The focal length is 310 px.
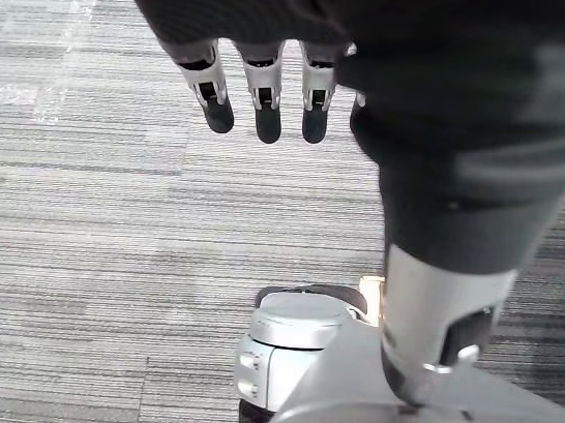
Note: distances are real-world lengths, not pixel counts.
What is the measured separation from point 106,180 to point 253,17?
29.26 inches

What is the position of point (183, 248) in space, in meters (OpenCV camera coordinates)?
(-0.204, 0.077, 0.660)

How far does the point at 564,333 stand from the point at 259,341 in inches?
25.87

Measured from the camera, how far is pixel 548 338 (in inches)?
22.00

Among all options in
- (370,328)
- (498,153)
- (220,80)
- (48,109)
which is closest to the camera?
(498,153)

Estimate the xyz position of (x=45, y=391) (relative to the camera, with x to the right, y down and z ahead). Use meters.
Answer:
(-0.433, 0.330, 0.593)

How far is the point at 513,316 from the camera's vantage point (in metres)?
0.577

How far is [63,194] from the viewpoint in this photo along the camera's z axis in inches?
27.89

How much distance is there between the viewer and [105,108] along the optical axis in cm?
77.7

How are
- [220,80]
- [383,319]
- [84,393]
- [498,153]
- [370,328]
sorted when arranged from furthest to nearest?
[84,393], [370,328], [220,80], [383,319], [498,153]

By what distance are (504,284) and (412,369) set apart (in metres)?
0.036

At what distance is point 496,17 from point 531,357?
73.1 cm

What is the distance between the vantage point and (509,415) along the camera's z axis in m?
0.079

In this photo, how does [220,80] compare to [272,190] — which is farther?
[272,190]

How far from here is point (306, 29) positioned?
3.09 inches

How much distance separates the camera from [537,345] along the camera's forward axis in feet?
1.825

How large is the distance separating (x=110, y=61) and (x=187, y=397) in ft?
2.641

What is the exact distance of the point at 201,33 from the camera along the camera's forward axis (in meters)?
0.093

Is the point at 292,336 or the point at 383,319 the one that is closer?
the point at 383,319

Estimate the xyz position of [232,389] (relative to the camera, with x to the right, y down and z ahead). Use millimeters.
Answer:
(-91, 326, 578)

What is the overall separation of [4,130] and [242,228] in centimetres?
61.4

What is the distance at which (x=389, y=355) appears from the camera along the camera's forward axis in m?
0.087
